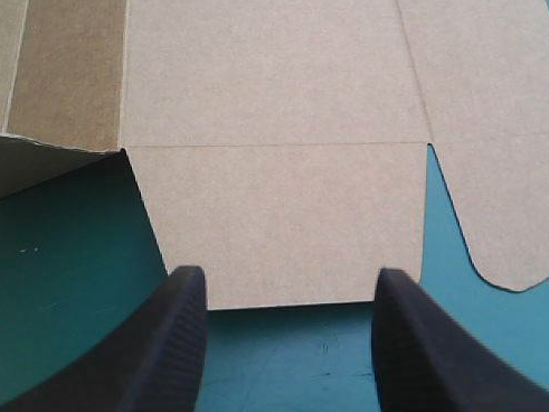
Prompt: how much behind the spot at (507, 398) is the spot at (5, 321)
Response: 24 cm

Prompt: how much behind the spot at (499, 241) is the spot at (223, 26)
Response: 6 cm

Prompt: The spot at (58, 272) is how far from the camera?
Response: 32 cm

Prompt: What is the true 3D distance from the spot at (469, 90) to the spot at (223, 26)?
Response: 17 cm

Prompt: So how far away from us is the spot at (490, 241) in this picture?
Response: 30 cm

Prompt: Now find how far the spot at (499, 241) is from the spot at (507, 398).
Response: 25 cm

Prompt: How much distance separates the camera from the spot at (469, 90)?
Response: 35 cm

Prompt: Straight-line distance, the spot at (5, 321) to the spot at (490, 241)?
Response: 27 cm

